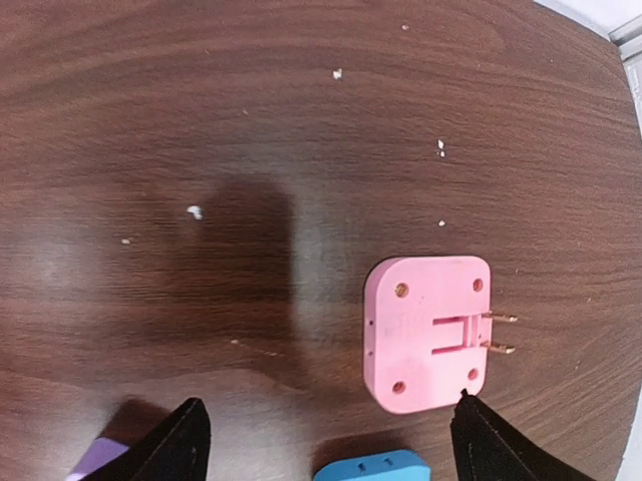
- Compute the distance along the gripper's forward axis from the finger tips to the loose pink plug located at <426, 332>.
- ~4.0 cm.
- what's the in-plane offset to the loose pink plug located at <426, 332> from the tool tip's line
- Right 3.8 cm, up 0.1 cm.
